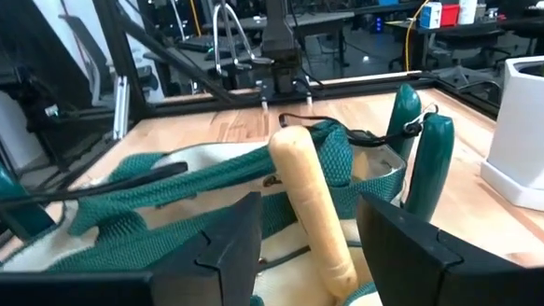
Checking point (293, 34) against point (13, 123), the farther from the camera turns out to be point (13, 123).
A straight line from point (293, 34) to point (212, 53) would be 515mm long.
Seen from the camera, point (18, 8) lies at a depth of 2488mm.
